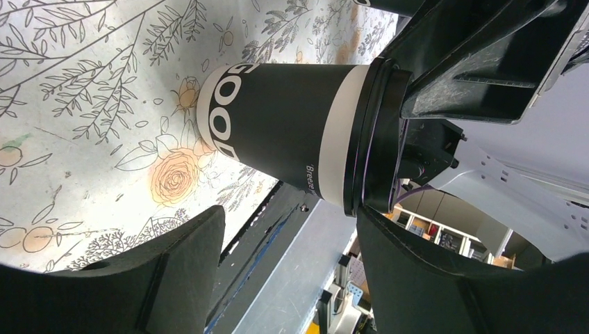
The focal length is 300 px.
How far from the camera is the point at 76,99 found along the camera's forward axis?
0.130 meters

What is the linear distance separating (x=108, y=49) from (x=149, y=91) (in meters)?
0.028

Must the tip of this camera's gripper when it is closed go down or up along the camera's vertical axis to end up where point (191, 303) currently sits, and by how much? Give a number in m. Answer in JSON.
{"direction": "down", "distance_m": 0.026}

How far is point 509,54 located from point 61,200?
0.246 metres

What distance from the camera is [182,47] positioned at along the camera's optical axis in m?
0.168

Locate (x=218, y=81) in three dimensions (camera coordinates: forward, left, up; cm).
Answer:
(18.7, 4.9, 5.5)

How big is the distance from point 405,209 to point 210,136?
4648 mm

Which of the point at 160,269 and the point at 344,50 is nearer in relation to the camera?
the point at 160,269

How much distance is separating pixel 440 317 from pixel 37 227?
6.47 inches

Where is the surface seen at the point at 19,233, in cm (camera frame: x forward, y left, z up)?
(12.8, 12.0, -2.7)

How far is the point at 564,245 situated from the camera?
35.1 centimetres

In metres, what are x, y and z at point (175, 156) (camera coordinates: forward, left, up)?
(0.190, 0.077, 0.009)

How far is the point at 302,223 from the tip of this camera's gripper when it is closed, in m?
0.293

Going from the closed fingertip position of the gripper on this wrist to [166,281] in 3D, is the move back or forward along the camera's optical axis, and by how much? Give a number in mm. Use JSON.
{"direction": "back", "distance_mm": 69}

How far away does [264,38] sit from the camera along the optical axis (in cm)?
22.8

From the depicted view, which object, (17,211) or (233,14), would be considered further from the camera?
(233,14)

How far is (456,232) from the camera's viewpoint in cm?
409.2

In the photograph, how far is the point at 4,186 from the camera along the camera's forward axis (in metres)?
0.119

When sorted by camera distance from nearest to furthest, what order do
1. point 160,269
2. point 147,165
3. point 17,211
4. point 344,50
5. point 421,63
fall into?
point 160,269 → point 17,211 → point 147,165 → point 421,63 → point 344,50

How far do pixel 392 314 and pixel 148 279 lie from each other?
7.4cm

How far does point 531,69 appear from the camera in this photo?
6.60 inches

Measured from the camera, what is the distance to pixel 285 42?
25.4 cm

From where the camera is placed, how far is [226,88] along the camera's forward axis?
0.597 feet

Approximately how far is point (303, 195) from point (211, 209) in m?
0.274

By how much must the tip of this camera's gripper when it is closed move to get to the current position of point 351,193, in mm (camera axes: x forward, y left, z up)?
(-5, -29, 8)

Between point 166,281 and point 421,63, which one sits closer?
point 166,281

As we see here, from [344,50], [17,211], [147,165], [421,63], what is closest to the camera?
[17,211]
